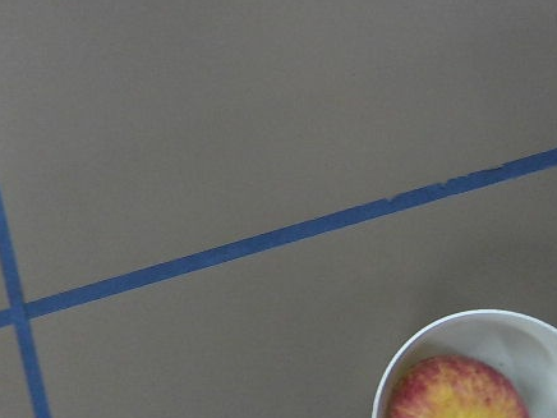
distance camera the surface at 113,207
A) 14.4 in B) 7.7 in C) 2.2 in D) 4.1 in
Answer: A
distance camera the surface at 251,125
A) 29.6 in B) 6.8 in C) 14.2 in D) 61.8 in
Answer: C
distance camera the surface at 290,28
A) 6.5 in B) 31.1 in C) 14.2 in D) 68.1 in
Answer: C
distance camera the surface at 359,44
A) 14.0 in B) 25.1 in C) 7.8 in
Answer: A
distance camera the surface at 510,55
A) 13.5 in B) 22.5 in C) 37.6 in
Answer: A
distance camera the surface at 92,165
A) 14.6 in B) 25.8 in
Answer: A
